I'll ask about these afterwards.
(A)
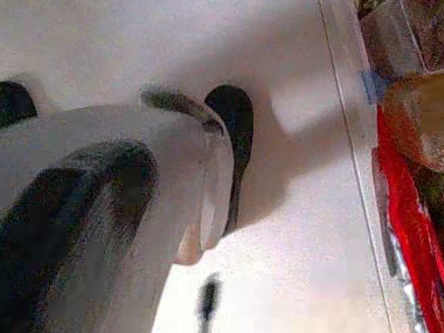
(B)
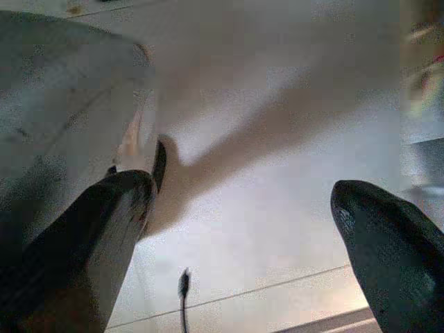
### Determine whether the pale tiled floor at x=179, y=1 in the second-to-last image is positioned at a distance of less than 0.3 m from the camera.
No

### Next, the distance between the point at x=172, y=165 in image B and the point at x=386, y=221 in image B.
0.473 m

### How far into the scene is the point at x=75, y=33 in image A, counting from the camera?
0.626 m

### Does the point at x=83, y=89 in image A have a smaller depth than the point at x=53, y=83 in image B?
No

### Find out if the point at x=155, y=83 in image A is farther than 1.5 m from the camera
No

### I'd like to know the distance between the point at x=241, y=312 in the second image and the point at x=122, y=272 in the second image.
0.590 m

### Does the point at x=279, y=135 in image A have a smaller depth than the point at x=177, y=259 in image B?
No

